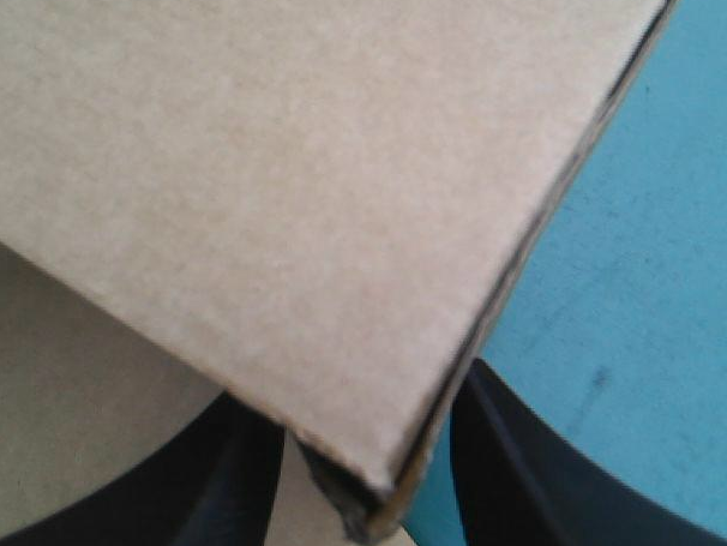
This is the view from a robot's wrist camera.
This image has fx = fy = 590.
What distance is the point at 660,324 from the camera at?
~27.0 cm
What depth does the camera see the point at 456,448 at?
~11.6 cm
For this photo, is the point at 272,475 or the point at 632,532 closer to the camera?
the point at 632,532
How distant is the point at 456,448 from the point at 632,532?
~5.2 cm
